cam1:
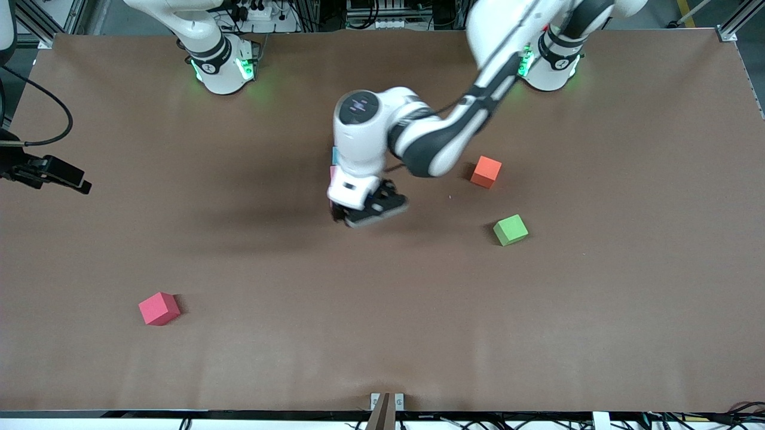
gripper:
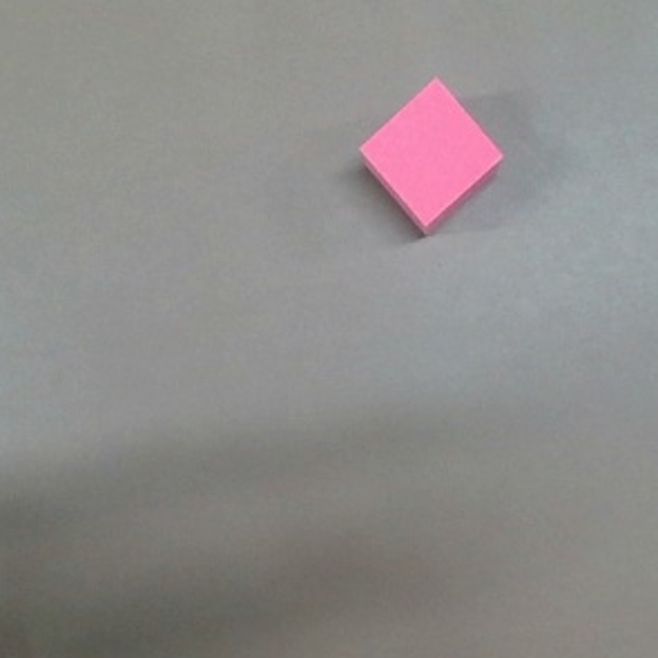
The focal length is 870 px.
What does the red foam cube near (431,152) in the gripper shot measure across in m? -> 0.062 m
